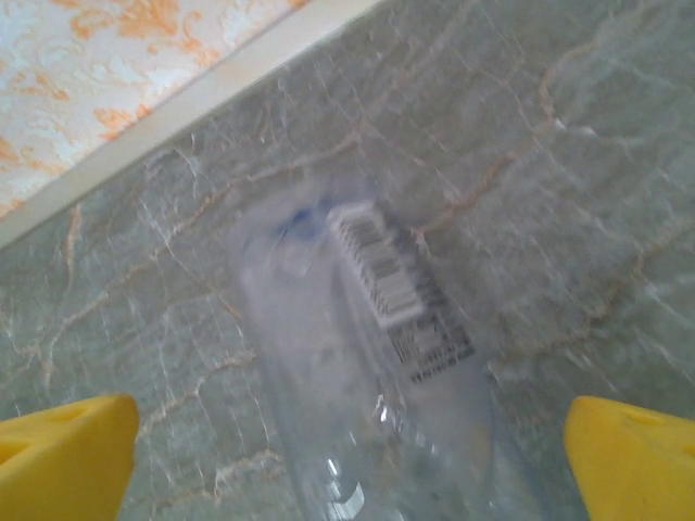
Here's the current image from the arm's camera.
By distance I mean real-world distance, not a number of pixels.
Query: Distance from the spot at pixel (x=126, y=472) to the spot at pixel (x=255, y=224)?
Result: 10.5 cm
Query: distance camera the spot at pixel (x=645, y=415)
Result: 8.0 cm
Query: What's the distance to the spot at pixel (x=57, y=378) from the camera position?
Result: 23.6 cm
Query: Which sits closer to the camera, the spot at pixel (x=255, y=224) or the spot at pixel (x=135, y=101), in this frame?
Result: the spot at pixel (x=255, y=224)
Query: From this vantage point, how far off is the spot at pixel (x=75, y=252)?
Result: 23.6 cm
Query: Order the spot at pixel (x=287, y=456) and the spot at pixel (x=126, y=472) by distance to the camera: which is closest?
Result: the spot at pixel (x=126, y=472)
